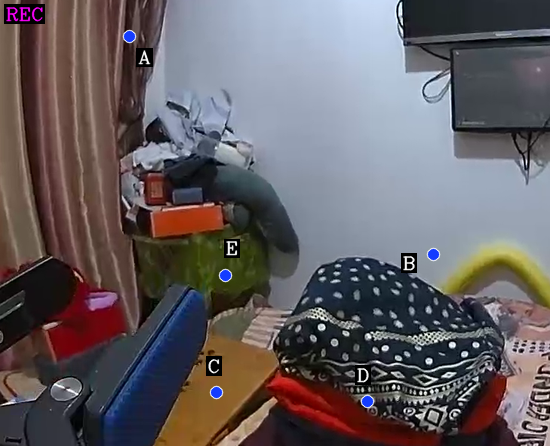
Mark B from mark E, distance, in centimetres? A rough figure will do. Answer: 79 cm.
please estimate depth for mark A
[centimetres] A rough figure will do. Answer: 198 cm.
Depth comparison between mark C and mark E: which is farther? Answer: Mark E.
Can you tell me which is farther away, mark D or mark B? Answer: Mark B.
